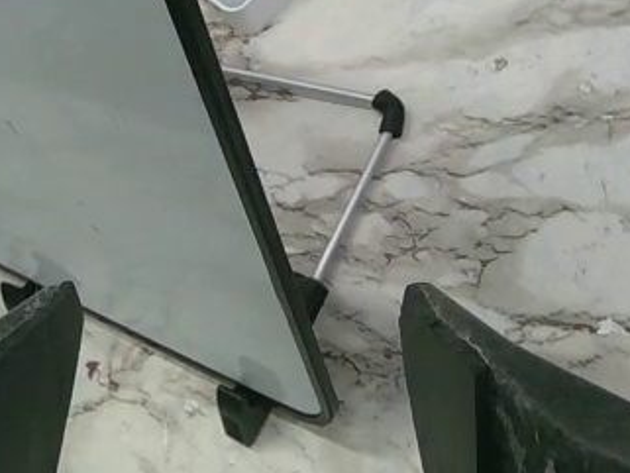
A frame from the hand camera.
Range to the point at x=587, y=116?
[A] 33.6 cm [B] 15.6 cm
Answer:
A
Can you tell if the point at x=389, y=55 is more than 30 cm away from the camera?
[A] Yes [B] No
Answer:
A
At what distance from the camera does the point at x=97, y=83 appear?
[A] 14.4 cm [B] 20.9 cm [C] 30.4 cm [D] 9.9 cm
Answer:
B
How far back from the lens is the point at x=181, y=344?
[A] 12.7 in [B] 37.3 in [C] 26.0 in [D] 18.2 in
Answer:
A
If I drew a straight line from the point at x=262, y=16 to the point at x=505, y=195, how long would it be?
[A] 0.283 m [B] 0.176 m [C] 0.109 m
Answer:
B
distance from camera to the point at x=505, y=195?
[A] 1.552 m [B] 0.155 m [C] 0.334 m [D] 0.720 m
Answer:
C
